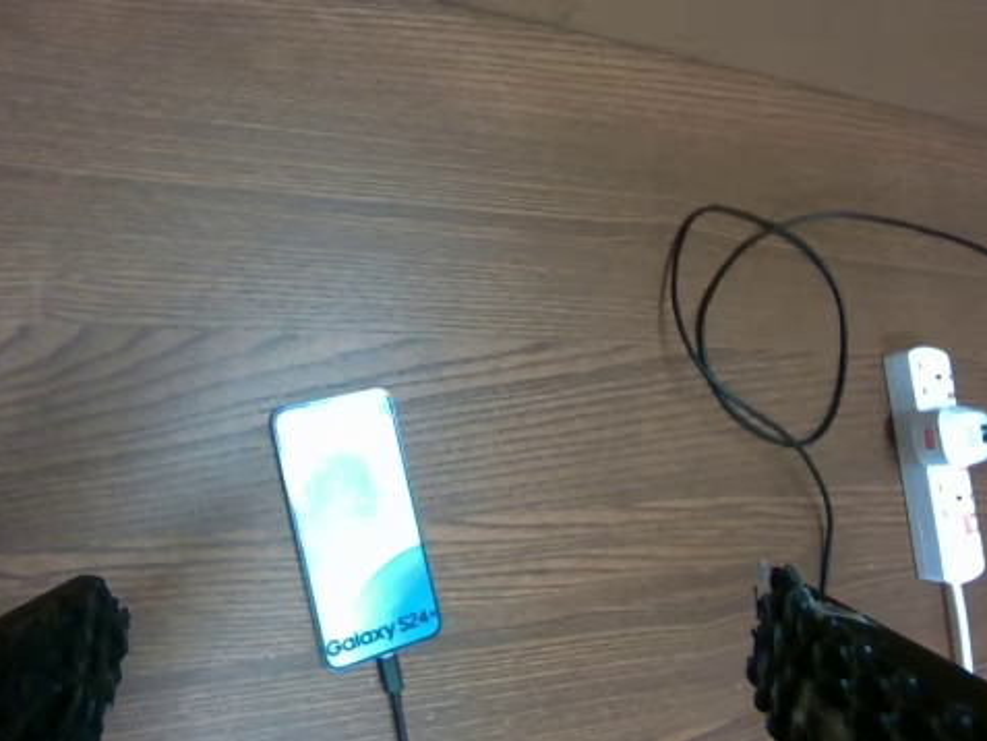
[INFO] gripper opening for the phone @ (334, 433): 0.076 metres
